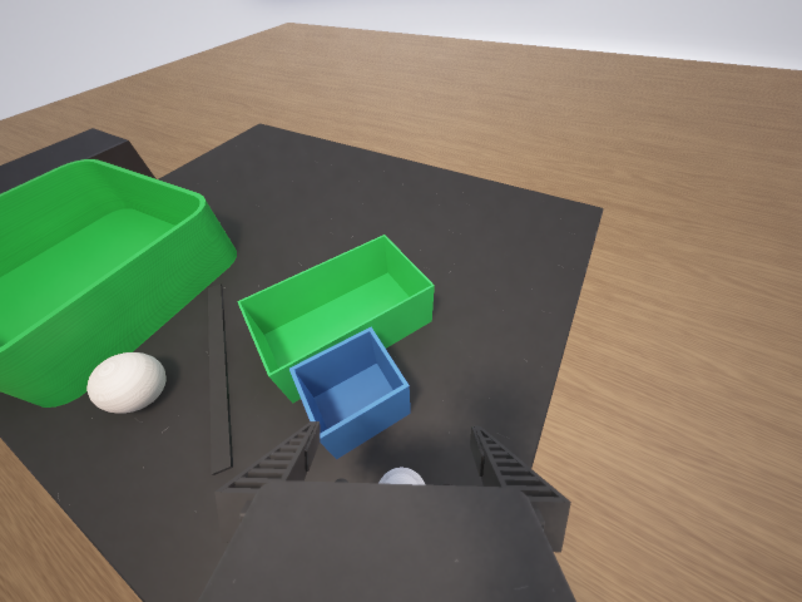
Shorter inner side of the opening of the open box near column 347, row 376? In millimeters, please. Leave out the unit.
59
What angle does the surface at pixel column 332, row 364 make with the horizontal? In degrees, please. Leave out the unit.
90
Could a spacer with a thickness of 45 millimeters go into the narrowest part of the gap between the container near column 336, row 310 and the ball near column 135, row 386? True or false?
true
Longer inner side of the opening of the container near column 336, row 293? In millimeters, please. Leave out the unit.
169
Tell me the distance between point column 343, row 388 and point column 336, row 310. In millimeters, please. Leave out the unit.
101
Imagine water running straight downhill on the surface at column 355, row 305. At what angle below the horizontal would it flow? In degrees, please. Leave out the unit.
0
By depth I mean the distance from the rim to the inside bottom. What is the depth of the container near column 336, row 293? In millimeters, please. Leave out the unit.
62
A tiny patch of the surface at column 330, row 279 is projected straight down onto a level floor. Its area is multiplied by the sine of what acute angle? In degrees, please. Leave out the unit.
0
